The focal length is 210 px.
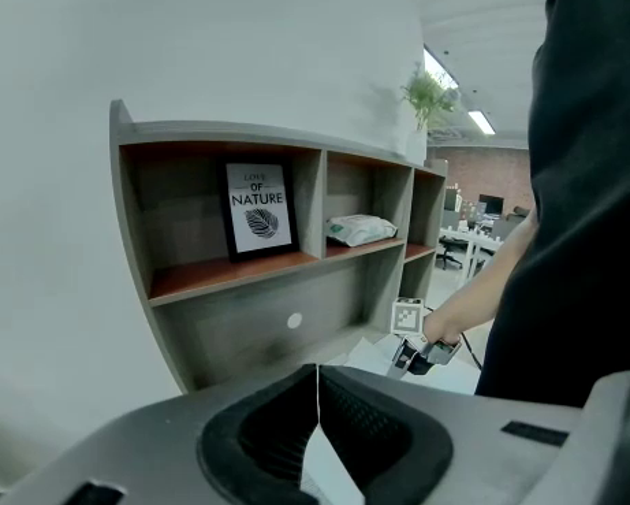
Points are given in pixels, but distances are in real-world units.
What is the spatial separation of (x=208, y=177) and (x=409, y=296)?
883 mm

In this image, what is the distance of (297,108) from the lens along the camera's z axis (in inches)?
16.68

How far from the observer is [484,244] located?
1997 millimetres

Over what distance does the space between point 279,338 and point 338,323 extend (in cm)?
23.3

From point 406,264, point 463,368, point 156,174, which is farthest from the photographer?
point 406,264

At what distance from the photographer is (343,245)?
1.653 ft

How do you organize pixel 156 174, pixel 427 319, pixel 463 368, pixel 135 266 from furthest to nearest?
1. pixel 463 368
2. pixel 427 319
3. pixel 156 174
4. pixel 135 266

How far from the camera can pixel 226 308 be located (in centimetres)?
44.7

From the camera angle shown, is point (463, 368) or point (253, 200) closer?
point (253, 200)

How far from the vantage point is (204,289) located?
0.945ft

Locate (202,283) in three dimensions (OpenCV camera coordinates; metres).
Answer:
(-0.175, 0.047, 0.297)

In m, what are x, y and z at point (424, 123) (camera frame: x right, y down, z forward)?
(0.351, -0.424, 0.572)

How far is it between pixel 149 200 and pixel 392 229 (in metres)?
0.579

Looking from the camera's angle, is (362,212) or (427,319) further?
(362,212)

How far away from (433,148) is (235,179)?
493.1 centimetres

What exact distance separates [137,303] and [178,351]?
0.129 meters

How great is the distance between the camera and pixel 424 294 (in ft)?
2.683

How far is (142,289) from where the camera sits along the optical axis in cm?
22.9

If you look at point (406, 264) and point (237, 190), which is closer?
point (237, 190)

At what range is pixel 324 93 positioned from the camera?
45.1 cm

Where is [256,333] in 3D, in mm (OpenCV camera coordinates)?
(-156, 212, 511)

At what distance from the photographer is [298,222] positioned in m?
0.452

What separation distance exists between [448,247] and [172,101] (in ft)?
13.713
